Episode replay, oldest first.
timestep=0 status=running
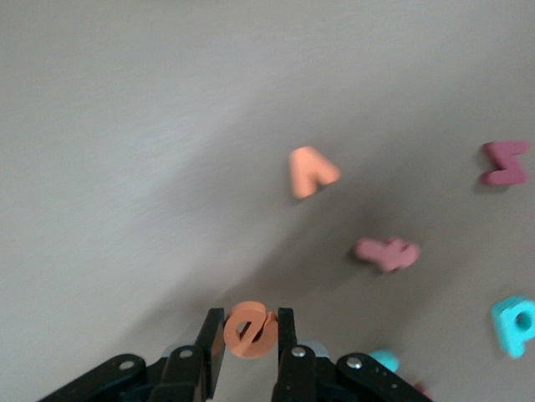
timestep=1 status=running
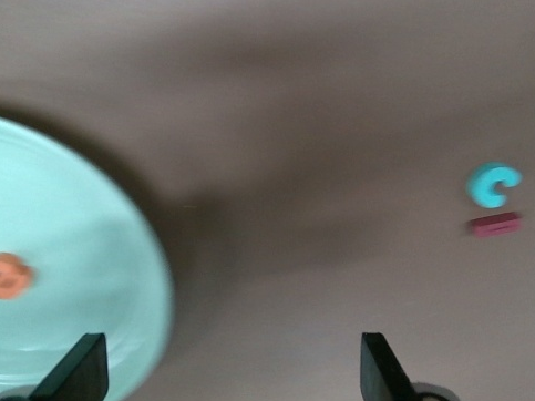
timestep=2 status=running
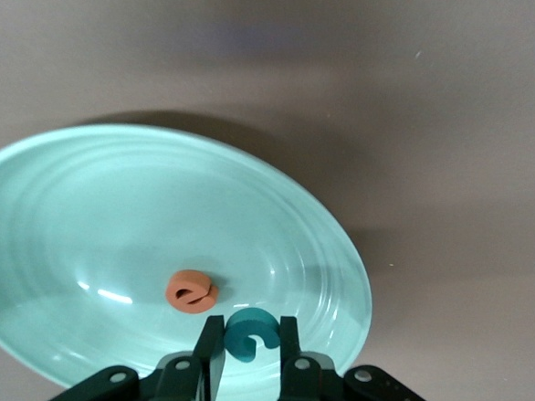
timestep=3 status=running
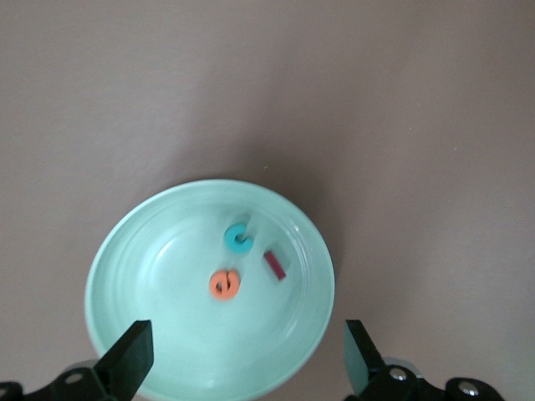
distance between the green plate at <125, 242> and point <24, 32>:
166 mm
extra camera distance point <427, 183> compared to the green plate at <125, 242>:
59 mm
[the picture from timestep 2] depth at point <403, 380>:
239 mm
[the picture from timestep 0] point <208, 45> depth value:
167 mm
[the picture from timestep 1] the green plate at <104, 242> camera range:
227 mm
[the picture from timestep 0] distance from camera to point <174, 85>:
168 mm
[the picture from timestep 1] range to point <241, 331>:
274 mm
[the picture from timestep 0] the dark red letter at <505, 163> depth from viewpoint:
178 mm
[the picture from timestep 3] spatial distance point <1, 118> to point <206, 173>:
153 mm
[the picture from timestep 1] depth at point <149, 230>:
235 mm
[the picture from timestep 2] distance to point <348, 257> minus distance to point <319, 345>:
-46 mm
